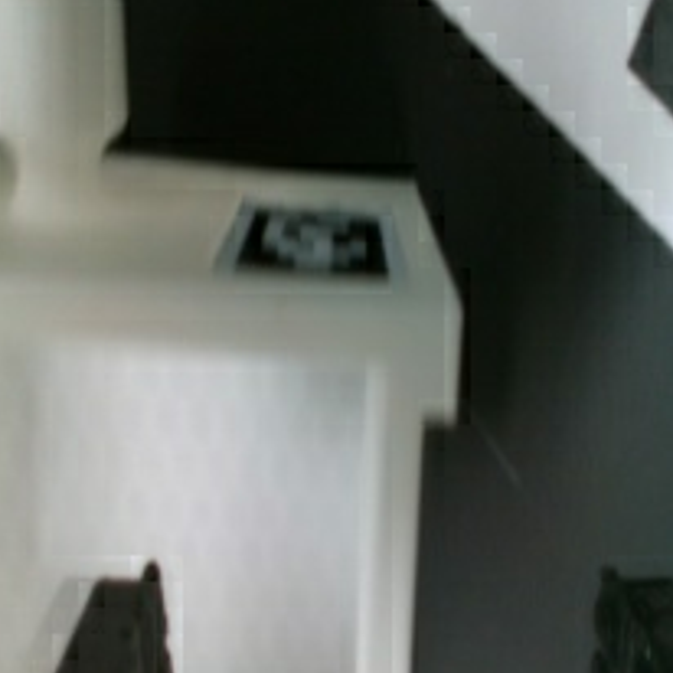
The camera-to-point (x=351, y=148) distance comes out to 9.7 cm.
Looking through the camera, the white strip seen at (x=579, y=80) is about 9.4 cm away.
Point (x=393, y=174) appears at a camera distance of 9.8 cm.
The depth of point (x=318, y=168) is 9.8 cm.
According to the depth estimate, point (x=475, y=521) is 11.2 cm from the camera.
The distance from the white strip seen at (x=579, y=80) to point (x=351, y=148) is 4.2 cm.
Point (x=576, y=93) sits 9.5 cm from the camera.
